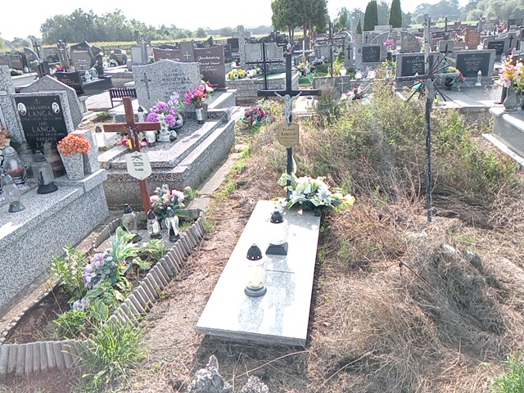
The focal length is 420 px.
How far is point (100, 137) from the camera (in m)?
5.003
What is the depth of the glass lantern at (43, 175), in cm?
343.6
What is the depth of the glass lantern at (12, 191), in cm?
312.1
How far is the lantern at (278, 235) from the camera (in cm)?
295.3
